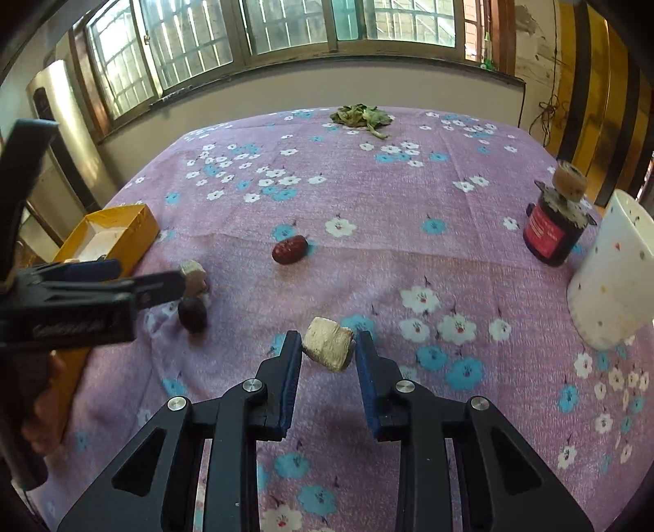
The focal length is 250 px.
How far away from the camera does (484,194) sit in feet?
0.769

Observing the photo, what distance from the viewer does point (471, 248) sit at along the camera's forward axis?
0.621ft

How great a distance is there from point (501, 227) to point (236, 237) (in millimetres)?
261

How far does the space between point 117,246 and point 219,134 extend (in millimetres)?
361

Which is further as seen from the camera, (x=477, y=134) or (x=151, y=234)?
(x=477, y=134)

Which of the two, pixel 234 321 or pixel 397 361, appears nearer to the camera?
pixel 397 361

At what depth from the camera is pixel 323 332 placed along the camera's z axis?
0.112 metres

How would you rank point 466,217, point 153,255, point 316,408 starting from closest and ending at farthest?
point 316,408
point 466,217
point 153,255

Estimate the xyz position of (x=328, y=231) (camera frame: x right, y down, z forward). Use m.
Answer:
(0.003, -0.036, 0.219)

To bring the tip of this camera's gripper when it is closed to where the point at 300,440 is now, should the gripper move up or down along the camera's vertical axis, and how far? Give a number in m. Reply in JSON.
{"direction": "down", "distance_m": 0.058}

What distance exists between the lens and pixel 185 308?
0.163 metres

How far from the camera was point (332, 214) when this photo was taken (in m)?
0.235

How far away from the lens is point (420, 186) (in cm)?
25.0

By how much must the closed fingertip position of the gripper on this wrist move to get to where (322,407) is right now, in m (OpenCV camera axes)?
(-0.002, 0.041, 0.001)

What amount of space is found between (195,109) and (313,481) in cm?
154.1

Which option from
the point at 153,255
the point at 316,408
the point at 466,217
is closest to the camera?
the point at 316,408

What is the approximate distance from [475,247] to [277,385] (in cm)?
19.3

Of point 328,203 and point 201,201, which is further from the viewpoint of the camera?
point 201,201

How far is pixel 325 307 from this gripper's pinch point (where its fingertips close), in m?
0.045

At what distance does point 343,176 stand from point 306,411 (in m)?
0.245

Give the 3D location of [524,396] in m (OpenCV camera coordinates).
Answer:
(0.129, 0.080, 0.109)

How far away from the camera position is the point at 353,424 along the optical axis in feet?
0.401

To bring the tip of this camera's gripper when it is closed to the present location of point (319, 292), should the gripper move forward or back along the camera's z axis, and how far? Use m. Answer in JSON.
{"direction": "forward", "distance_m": 0.051}

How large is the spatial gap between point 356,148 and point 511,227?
0.760ft

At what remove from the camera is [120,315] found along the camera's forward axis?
2.90 inches

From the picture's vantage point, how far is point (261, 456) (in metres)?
0.113

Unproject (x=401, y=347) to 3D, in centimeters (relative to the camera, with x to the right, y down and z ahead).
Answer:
(4.8, 4.6, 14.7)
